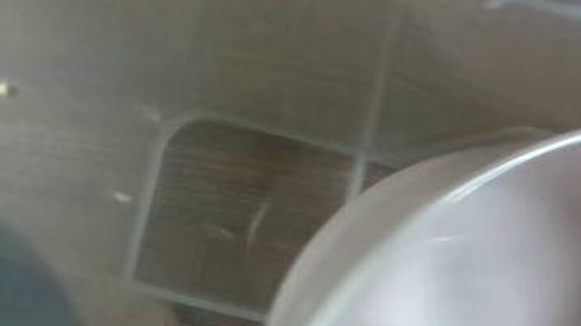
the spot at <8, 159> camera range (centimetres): 19
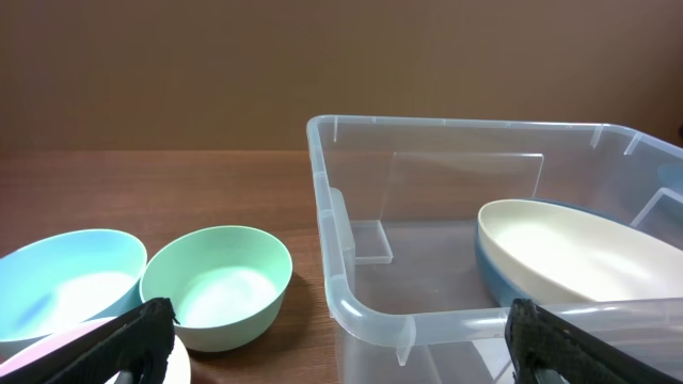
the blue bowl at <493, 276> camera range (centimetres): 30
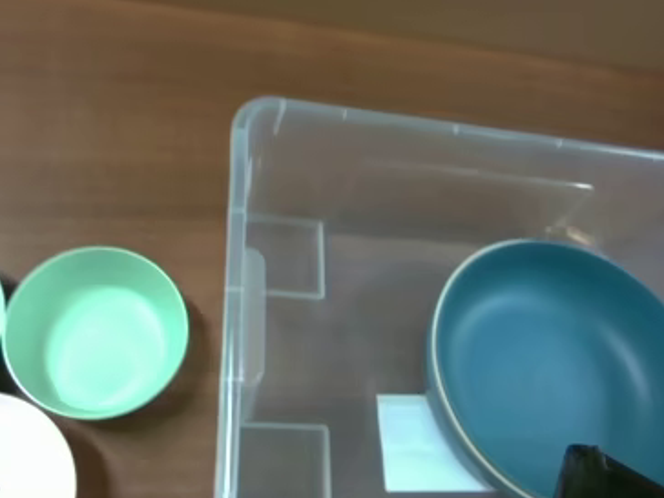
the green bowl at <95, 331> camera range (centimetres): 42
